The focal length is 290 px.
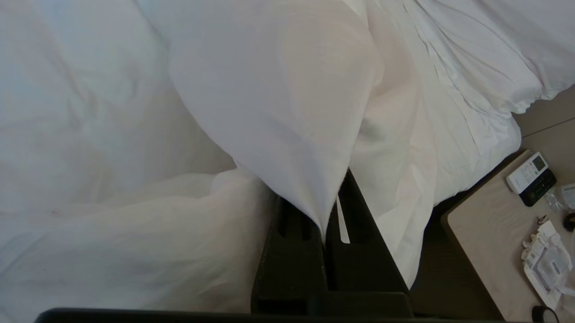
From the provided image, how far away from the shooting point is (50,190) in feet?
0.921

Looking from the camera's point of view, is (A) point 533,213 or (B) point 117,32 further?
(A) point 533,213

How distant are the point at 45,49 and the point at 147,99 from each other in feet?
0.383

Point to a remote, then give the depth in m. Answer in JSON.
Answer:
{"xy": [531, 178], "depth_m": 0.787}

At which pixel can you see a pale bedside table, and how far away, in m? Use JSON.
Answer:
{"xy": [489, 224], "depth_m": 0.682}

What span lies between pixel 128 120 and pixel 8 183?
12.2cm

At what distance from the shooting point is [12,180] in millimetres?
271

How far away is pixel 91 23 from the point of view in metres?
0.353

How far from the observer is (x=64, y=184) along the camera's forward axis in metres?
0.288

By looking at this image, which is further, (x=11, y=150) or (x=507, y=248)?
(x=507, y=248)

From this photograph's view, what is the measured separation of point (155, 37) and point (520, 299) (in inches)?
33.81

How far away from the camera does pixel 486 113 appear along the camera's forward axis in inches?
26.91

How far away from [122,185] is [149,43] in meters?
0.182

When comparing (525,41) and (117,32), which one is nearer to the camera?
(117,32)

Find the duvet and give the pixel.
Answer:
[278,112]

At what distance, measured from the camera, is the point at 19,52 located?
313mm

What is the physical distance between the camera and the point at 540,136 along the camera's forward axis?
838 millimetres

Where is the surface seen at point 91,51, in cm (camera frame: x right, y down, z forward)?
(-23.3, -13.6, 34.3)

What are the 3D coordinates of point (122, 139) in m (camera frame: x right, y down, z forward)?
(-0.186, -0.029, 0.325)

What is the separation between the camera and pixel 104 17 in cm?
36.1
